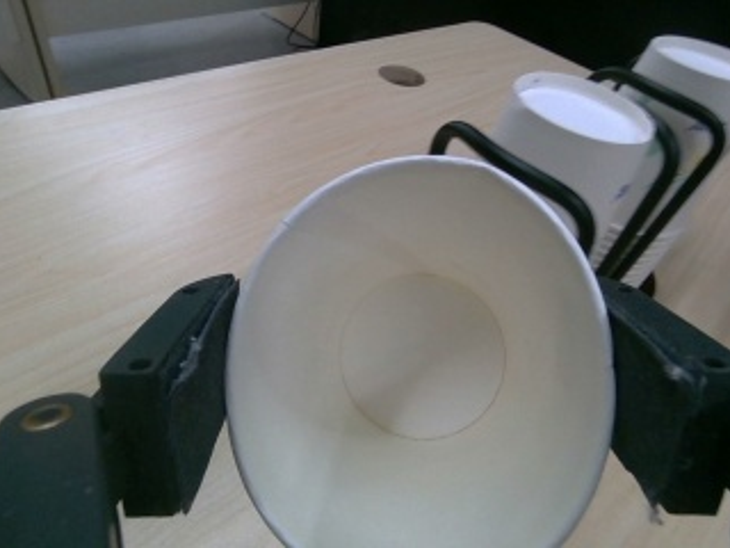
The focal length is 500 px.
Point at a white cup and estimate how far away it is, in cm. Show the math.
Position in the image: (573, 129)
Opposite edges: (505, 111), (633, 181)
Size in the image = √((633 − 505)² + (181 − 111)²) = 146 px
True size ≈ 5.2 cm
Depth = focal length × true size ÷ size in the image = 500 × 5.2 ÷ 146 = 17.8 cm
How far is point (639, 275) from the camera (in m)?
0.284
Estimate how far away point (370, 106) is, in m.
0.453
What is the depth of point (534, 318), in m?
0.096
